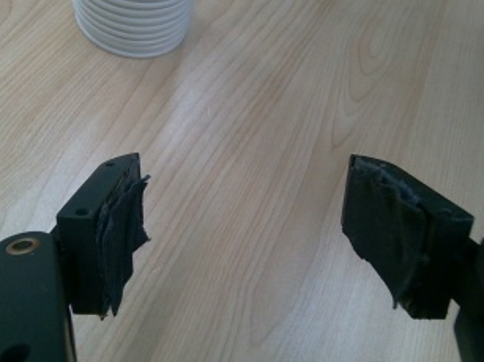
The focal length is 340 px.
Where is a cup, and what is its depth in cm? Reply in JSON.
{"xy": [131, 16], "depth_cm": 18.4}
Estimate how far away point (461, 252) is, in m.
0.070
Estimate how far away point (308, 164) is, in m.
0.207
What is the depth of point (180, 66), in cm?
21.6
